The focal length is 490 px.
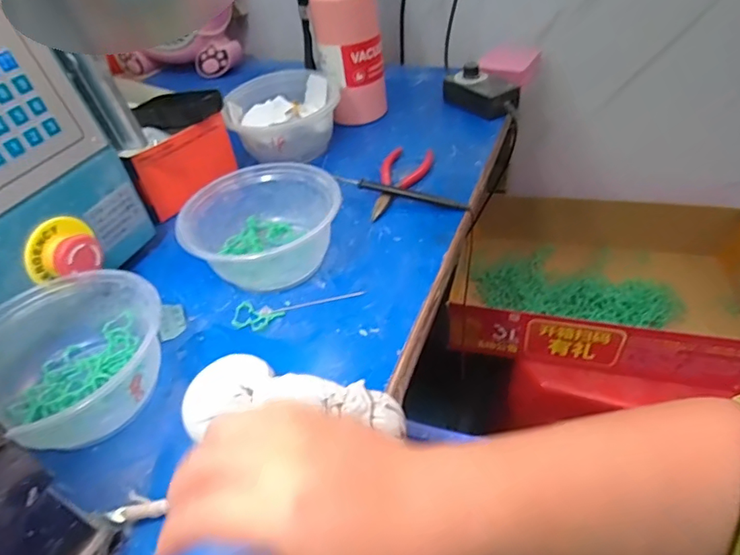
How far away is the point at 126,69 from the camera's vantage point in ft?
2.705

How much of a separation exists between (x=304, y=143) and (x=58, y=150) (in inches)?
9.85

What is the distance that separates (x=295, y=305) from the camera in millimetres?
405

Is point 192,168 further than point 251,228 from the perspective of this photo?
Yes

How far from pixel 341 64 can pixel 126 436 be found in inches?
17.83

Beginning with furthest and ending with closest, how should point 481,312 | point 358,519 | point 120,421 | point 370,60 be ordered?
point 481,312 → point 370,60 → point 120,421 → point 358,519

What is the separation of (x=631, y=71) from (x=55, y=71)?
0.772m

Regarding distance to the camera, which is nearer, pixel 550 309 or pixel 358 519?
pixel 358 519

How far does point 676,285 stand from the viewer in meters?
0.758

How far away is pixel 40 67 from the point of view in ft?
1.179

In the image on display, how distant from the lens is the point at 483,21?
0.735 metres

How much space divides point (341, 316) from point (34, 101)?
0.273 m

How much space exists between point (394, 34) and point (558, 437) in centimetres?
67.4

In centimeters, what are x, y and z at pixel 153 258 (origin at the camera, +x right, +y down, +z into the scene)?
(-20.7, -1.8, 47.3)

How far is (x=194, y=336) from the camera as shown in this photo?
0.395 m

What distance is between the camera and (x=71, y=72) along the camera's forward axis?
15.62 inches

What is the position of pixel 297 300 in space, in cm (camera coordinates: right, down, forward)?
(-6.0, 1.9, 40.9)

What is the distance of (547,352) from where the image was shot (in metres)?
0.654

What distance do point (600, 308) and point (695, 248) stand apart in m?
0.197

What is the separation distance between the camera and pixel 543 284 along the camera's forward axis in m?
0.743

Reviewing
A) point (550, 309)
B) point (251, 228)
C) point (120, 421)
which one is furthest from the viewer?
point (550, 309)

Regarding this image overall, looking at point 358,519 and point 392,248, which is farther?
point 392,248

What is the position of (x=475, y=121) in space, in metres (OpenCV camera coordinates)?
(0.130, -0.192, 0.609)
